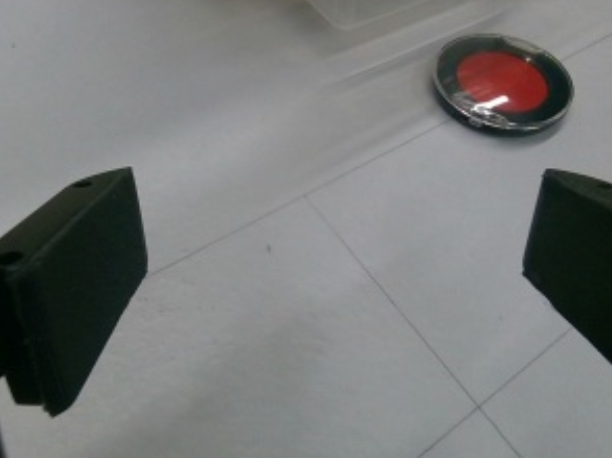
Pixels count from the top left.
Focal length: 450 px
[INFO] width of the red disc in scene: 1.6 in
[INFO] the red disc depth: 8.0 in
